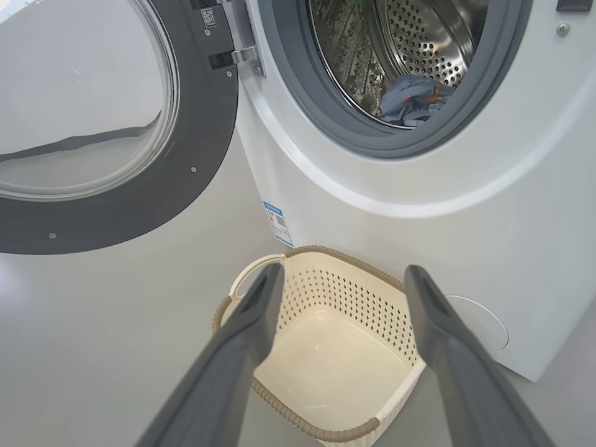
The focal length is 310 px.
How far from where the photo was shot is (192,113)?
0.45m

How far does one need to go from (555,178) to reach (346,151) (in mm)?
252

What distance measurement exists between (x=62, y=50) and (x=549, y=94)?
49.8 centimetres

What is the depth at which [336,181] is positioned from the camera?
465mm

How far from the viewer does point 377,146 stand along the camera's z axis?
14.67 inches

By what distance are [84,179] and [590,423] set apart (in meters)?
0.74

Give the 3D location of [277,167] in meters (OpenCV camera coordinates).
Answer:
(-0.035, -0.098, 0.541)

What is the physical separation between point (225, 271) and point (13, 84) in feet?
1.53

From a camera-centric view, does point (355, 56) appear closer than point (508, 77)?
No

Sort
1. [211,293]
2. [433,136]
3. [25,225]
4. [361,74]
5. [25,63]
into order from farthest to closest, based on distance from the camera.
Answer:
[211,293] > [361,74] > [25,225] > [25,63] > [433,136]

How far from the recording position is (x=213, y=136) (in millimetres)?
482

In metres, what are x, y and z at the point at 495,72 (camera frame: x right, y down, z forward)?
(0.165, -0.127, 0.233)

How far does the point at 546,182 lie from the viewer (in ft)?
0.75

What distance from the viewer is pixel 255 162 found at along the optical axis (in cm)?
59.1

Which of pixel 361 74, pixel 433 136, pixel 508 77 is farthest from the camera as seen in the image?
pixel 361 74

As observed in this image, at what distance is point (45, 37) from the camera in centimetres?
35.0

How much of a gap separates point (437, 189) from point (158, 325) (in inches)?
22.45

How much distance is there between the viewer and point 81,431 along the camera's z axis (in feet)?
1.56

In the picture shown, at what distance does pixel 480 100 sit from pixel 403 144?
0.325 ft

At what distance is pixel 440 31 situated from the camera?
521 mm

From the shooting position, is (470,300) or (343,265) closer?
(470,300)

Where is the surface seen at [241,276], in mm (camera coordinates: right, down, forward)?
(-84, 80, 469)
